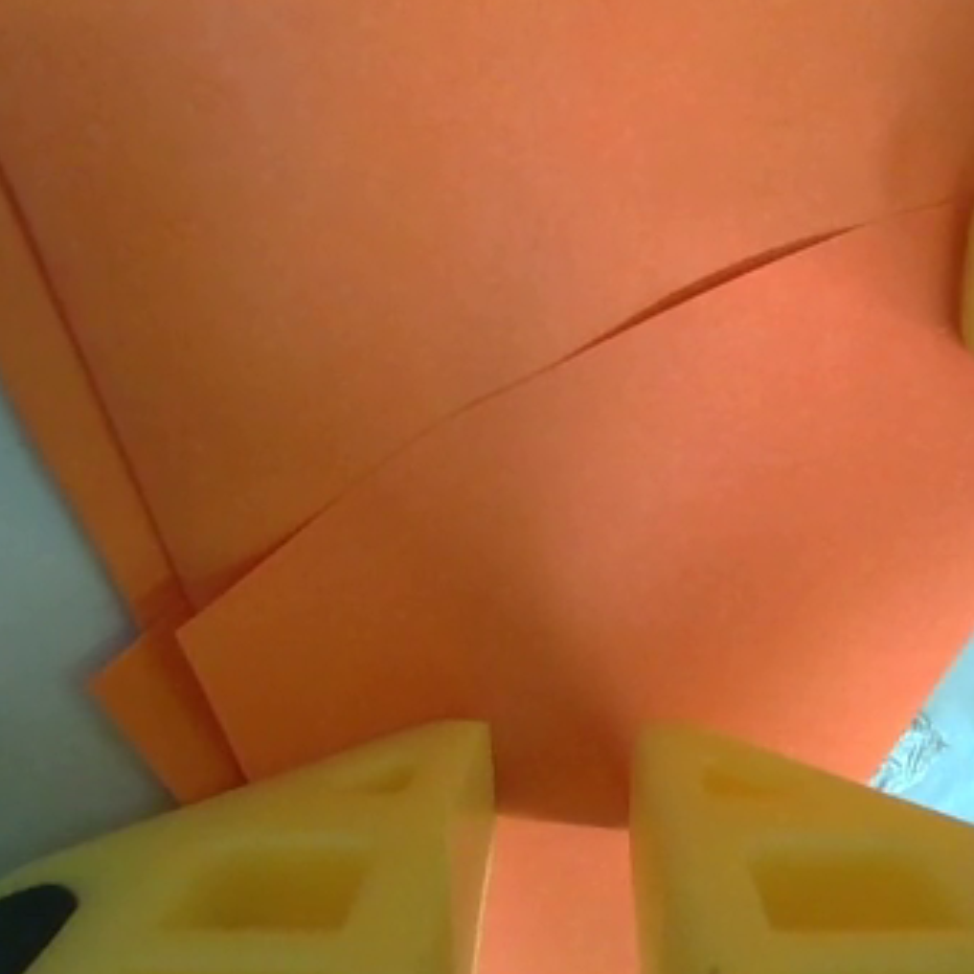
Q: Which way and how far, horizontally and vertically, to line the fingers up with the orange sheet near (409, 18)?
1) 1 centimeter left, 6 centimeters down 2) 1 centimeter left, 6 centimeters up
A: 2
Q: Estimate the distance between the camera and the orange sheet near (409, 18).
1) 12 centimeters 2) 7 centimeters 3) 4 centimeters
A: 2
